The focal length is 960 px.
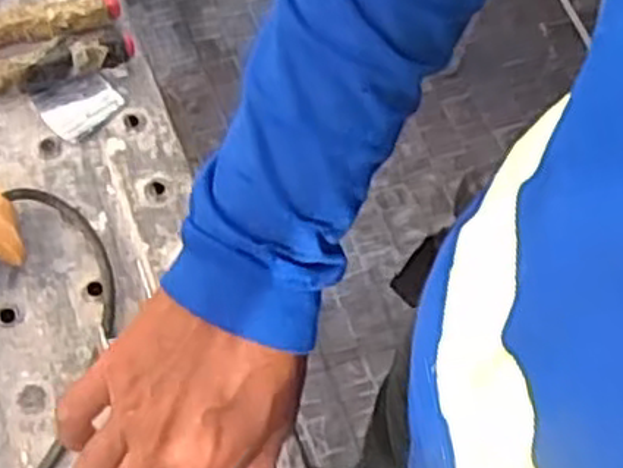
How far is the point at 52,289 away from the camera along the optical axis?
0.525 meters

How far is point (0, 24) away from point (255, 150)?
272 millimetres

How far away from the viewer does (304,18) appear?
0.391 metres

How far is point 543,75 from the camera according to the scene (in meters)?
1.780

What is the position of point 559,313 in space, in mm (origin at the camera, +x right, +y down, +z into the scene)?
(72, 23, 284)

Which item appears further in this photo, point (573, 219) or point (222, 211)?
point (222, 211)

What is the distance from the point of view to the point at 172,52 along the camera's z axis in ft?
5.532

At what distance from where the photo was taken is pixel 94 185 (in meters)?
0.562

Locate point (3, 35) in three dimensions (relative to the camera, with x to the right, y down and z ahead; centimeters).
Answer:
(-19.1, -12.2, 58.5)

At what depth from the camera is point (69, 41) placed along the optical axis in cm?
58.3

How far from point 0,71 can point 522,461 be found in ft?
1.326

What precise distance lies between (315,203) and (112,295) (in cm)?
18.1

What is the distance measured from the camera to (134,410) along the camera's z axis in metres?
0.410

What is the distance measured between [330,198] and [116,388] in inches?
4.93

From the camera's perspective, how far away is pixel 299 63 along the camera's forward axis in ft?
1.269

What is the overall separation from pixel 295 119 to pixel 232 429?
13.6cm

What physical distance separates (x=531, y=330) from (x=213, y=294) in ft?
0.558

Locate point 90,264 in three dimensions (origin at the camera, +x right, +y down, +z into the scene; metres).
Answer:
(-0.126, 0.018, 0.534)

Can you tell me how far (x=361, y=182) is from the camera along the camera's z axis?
0.405 m
